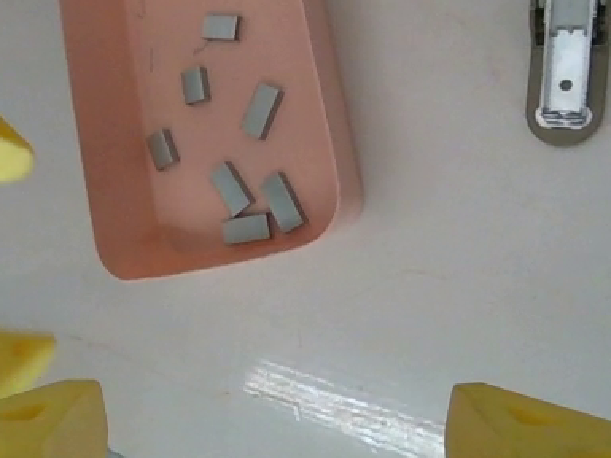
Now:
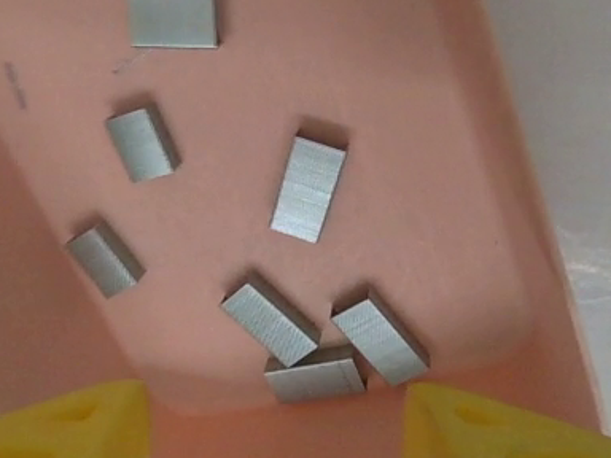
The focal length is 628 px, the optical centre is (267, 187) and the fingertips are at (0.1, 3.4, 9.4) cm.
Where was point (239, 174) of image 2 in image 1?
[233, 105]
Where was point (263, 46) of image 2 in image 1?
[254, 45]
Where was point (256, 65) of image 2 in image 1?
[250, 53]
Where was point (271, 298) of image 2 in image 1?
[234, 174]
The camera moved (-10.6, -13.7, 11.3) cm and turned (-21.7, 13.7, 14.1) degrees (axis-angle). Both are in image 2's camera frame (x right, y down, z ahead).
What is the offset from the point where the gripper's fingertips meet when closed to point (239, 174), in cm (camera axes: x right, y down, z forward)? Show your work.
Match in image 1: (233, 105)
Lens distortion: small
Corrected for the turn = (233, 105) rotated by (21.7, -13.7, -14.1) degrees = (5, -139)
Parallax in y = -139 − 174 = -313 px
Pixels from centre = -139 − 187 = -326 px
Depth = (focal length × move down − pixels from centre × move ahead) ÷ parallax = (628 × (-13.7) − (-326) × 11.3) ÷ (-313) = (-8603.6 − (-3683.8)) ÷ (-313) = -4919.8 ÷ (-313) = 15.7 cm
Right of the camera = (x − centre x) × depth ÷ focal length = (239 − 267) × 15.7 ÷ 628 = -0.7 cm
Down from the camera = (y − centre y) × depth ÷ focal length = (174 − 187) × 15.7 ÷ 628 = -0.3 cm
Offset = (right, down, depth) − fingertips = (-0.7, -0.3, 15.7) − (0.1, 3.4, 9.4) = (-0.8, -3.7, 6.3) cm
Between the fingers? no
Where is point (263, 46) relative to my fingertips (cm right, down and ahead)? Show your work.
Match in image 1: (254, 45)
Lens distortion: small
Corrected for the turn = (254, 45) rotated by (21.7, -13.7, -14.1) degrees = (5, -225)
Parallax in y = -225 − 46 = -271 px
Pixels from centre = -225 − 187 = -412 px
Depth = (focal length × move down − pixels from centre × move ahead) ÷ parallax = (628 × (-13.7) − (-412) × 11.3) ÷ (-271) = (-8603.6 − (-4655.6)) ÷ (-271) = -3948 ÷ (-271) = 14.6 cm
Right of the camera = (x − centre x) × depth ÷ focal length = (263 − 267) × 14.6 ÷ 628 = -0.1 cm
Down from the camera = (y − centre y) × depth ÷ focal length = (46 − 187) × 14.6 ÷ 628 = -3.3 cm
Offset = (right, down, depth) − fingertips = (-0.1, -3.3, 14.6) − (0.1, 3.4, 9.4) = (-0.2, -6.7, 5.2) cm
Between the fingers? no
